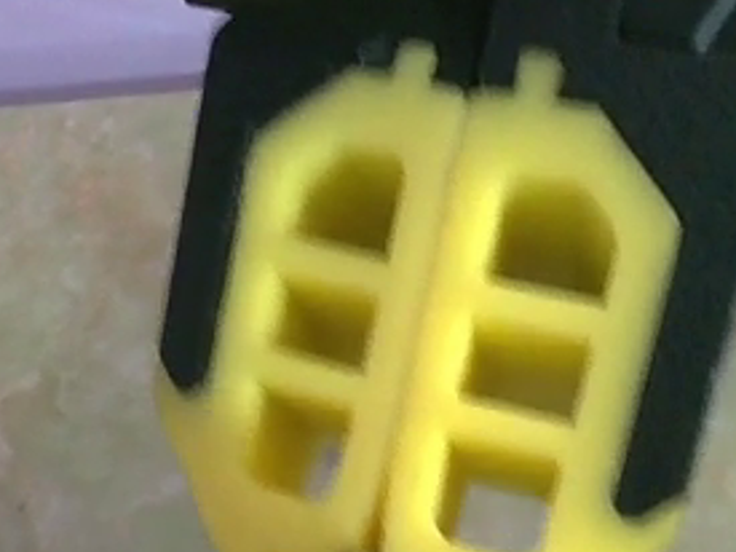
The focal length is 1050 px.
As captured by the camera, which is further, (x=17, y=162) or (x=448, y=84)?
(x=17, y=162)

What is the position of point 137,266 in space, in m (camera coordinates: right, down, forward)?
(-0.108, -0.004, 0.486)

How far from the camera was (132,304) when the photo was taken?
1.517 feet

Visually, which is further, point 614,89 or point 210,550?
point 210,550

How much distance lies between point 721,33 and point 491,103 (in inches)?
0.77

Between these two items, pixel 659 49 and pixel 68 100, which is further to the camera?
pixel 68 100

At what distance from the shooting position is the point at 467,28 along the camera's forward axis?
0.101 meters

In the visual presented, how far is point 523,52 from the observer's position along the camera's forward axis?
9.4 cm

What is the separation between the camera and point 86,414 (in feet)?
1.325

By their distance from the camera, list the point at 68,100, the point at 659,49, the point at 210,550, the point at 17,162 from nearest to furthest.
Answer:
the point at 659,49
the point at 210,550
the point at 17,162
the point at 68,100

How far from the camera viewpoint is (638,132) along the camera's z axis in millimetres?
91

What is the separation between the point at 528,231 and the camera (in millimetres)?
101

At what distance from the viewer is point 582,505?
9.4 cm

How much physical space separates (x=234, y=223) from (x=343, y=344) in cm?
1.7

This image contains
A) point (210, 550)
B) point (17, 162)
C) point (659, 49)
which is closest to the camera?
point (659, 49)

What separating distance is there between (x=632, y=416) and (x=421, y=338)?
0.019 metres

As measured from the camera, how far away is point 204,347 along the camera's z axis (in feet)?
0.337

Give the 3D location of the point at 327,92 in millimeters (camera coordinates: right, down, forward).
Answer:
(-4, -17, 99)

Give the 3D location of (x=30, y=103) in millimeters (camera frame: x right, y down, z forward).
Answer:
(-233, -120, 706)

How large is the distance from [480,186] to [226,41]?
0.094 feet

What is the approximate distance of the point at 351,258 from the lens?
99 millimetres

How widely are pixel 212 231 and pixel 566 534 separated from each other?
1.68 inches

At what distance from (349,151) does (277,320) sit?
0.058ft
